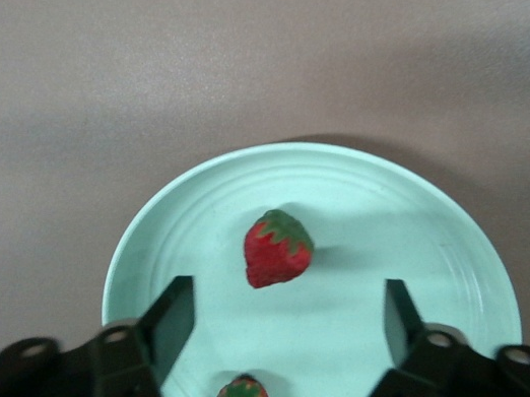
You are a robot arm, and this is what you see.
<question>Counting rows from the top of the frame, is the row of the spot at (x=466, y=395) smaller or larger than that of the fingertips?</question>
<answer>larger</answer>
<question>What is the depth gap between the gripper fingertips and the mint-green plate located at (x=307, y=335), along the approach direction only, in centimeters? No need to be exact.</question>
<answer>4</answer>
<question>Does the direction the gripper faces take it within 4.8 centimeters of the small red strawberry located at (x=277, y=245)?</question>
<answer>yep</answer>
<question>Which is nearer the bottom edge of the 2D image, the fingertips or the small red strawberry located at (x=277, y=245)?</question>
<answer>the fingertips</answer>
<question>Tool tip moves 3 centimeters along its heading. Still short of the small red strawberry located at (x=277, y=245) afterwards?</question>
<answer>nope</answer>
